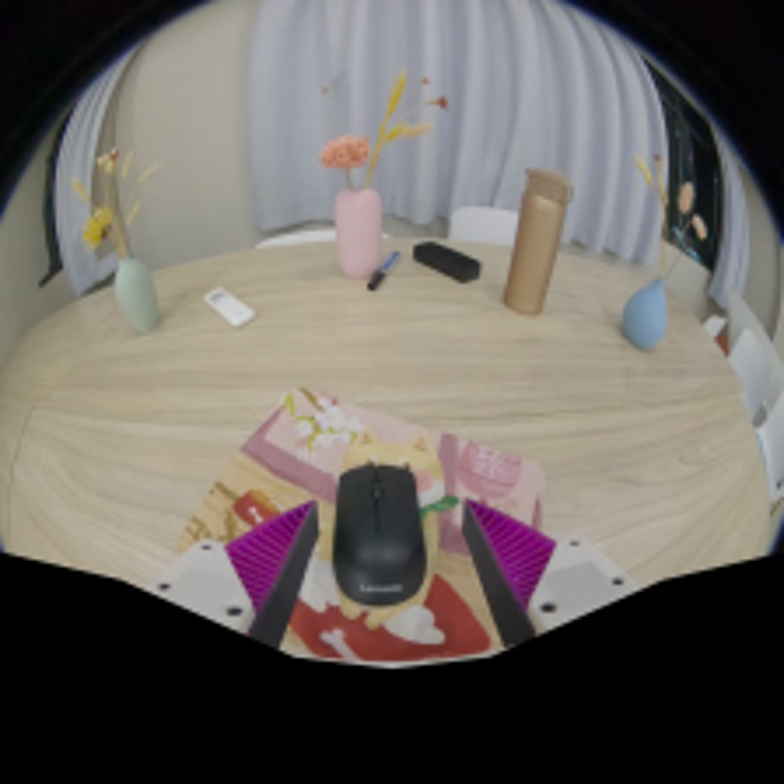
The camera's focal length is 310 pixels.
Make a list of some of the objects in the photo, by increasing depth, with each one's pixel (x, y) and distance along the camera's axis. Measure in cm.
black computer mouse: [379, 554], 15.8 cm
colorful mouse pad: [295, 460], 24.5 cm
orange flower: [344, 152], 29.2 cm
brown bottle: [544, 204], 29.5 cm
pink vase: [358, 211], 38.2 cm
white remote control: [225, 302], 41.4 cm
blue and black pen: [383, 271], 46.9 cm
black case: [439, 257], 48.4 cm
white chair: [484, 225], 92.0 cm

